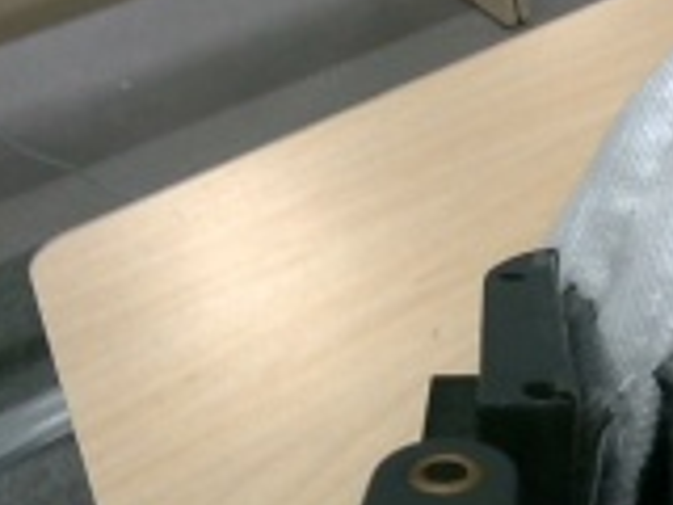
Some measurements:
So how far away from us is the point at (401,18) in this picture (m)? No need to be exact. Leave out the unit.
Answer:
2.12
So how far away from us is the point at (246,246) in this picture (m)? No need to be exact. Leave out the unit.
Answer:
0.50
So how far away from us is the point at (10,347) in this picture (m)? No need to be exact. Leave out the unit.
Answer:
1.56
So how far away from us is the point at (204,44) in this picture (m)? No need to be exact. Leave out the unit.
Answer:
2.23
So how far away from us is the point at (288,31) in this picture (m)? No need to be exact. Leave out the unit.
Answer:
2.19
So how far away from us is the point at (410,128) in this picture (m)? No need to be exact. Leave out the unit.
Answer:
0.54
